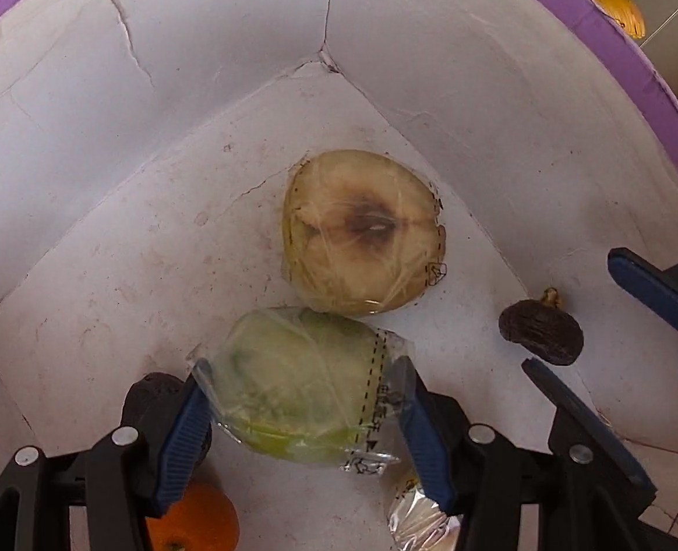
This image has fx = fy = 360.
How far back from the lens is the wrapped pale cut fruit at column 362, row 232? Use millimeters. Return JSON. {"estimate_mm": 121}
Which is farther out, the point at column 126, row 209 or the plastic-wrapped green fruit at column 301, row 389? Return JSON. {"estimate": "point at column 126, row 209"}
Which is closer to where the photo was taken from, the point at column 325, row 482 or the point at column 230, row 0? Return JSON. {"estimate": "point at column 230, row 0"}
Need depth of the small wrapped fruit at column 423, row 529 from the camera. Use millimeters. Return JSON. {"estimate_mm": 112}
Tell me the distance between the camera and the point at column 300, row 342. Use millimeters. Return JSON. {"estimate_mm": 116}
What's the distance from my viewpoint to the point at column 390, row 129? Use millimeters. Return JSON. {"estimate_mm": 167}
